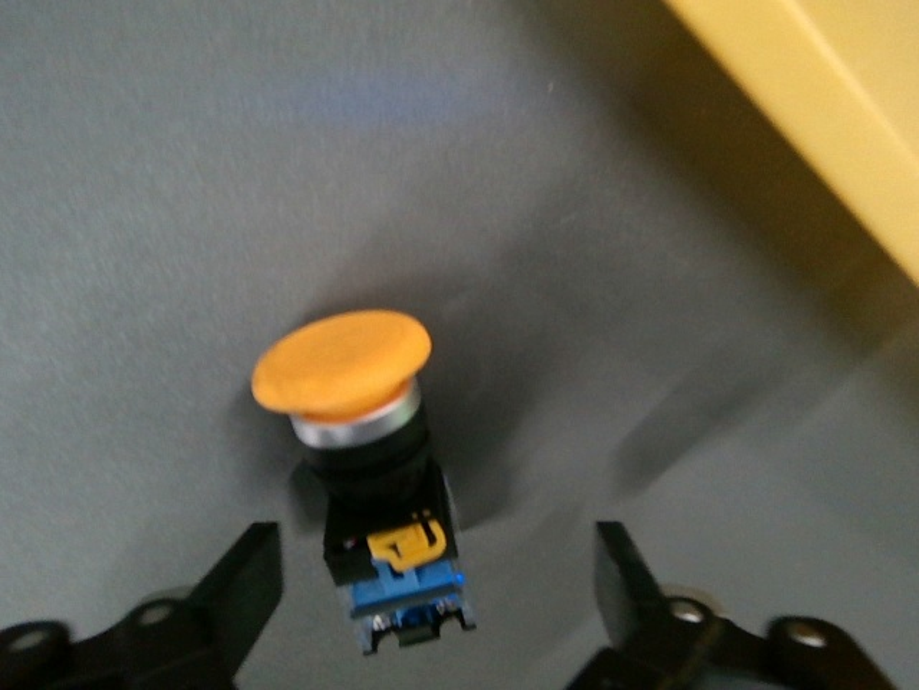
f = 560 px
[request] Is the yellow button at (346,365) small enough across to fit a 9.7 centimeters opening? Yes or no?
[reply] yes
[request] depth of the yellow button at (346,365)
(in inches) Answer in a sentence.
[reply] The range from the camera to the yellow button at (346,365) is 4.6 inches.
